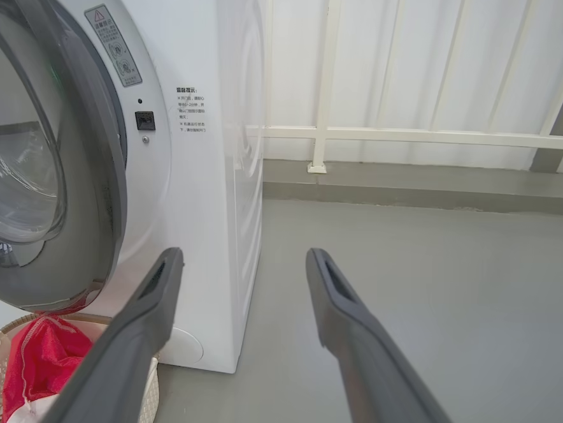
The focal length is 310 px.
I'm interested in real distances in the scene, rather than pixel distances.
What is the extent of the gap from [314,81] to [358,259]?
2.229 feet

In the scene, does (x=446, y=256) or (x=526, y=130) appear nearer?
(x=446, y=256)

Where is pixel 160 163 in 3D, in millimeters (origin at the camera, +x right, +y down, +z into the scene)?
(-151, -60, 377)

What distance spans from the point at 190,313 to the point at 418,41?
46.61 inches

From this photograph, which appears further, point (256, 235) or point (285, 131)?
point (285, 131)

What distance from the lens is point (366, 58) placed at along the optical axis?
1191mm

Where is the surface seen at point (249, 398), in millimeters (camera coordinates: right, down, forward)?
(-57, 332, 532)

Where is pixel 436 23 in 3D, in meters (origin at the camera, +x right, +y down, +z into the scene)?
(0.508, -0.624, 1.153)

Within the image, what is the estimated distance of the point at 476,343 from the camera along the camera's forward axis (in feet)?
2.253

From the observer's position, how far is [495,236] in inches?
42.86

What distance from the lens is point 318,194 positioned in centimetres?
124.0

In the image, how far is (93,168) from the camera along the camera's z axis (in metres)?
0.245

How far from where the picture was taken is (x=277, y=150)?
1.353m

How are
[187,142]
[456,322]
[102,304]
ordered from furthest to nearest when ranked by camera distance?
[456,322] → [102,304] → [187,142]

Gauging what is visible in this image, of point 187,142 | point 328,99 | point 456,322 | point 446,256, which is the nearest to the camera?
point 187,142

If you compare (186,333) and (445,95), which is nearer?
(186,333)

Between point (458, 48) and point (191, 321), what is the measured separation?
1.213 meters

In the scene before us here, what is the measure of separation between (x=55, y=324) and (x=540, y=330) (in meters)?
0.961

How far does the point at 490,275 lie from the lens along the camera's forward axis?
35.38 inches

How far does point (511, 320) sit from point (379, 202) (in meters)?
0.582

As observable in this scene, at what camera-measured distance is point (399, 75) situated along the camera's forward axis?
3.994ft

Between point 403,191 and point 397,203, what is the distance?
0.166 feet

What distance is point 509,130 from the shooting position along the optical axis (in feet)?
4.314
